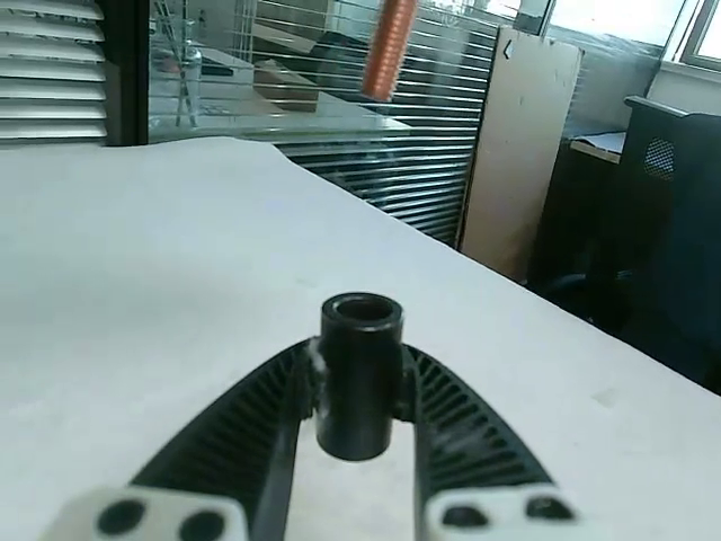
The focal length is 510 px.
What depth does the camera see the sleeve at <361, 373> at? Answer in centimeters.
approx. 11.4 cm
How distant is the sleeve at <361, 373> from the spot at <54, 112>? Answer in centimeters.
approx. 61.4 cm
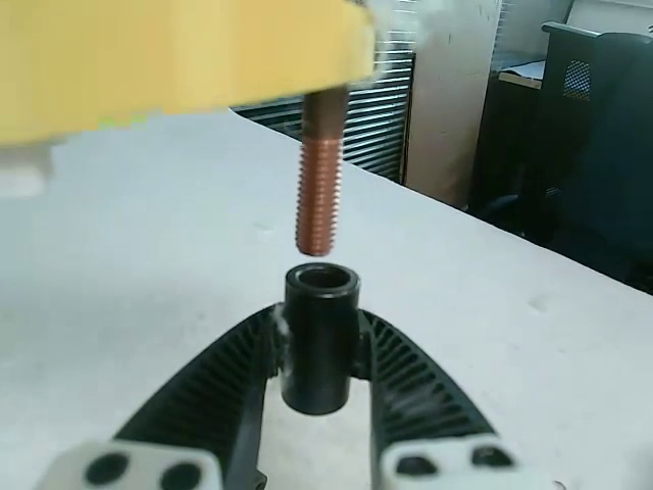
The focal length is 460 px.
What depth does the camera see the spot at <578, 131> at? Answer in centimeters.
approx. 48.3 cm
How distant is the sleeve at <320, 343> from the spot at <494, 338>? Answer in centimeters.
approx. 24.1 cm
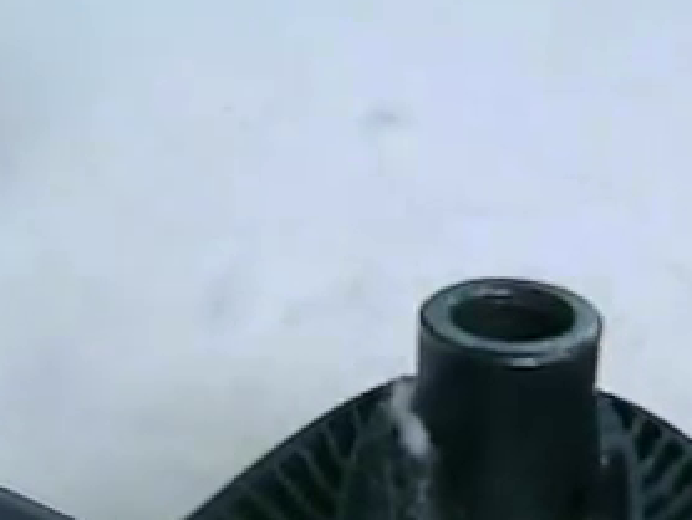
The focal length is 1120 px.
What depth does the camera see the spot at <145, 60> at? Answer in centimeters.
approx. 35.6 cm
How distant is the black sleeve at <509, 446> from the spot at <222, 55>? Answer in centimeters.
approx. 26.4 cm
